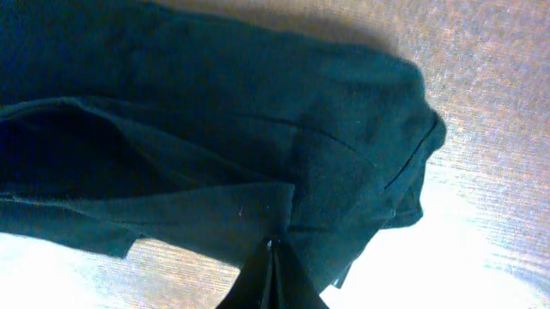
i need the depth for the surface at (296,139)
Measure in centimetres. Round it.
approximately 16 centimetres
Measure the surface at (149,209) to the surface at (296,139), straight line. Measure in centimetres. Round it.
approximately 10 centimetres
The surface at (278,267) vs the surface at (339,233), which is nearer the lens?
the surface at (278,267)
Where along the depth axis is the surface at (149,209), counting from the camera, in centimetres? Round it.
approximately 17 centimetres
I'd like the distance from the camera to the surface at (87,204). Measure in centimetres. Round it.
approximately 16 centimetres
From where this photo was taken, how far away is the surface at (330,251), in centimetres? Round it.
approximately 17 centimetres
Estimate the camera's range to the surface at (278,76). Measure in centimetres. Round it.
approximately 15 centimetres
